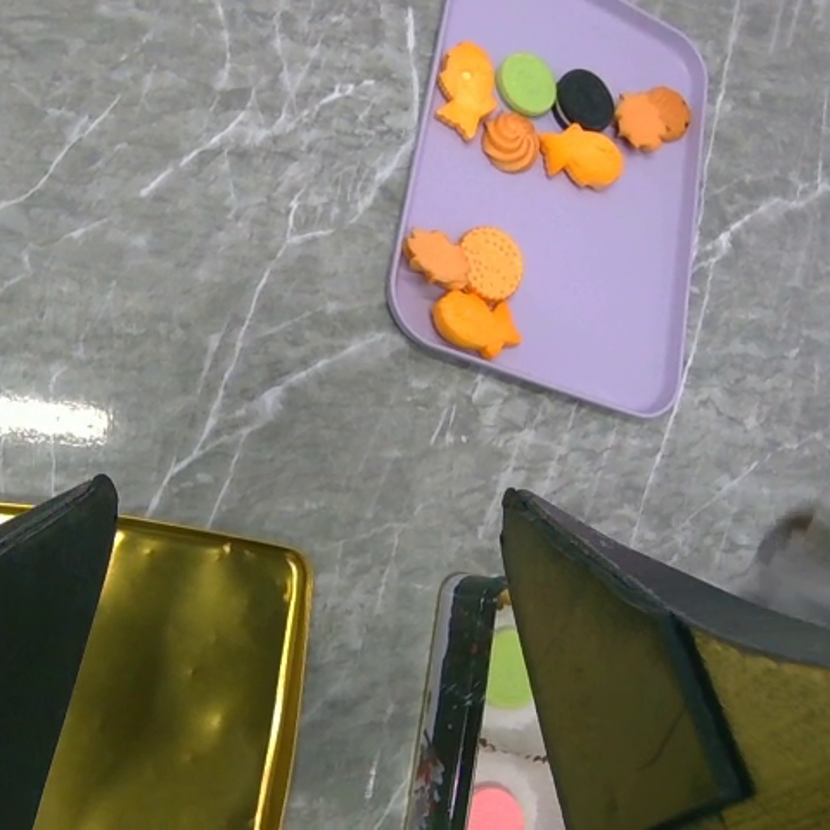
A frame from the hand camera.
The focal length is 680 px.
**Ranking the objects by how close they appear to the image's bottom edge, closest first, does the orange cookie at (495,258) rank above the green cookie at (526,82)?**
yes

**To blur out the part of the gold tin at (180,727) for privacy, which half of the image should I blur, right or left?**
left

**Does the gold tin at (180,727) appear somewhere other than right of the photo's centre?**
yes

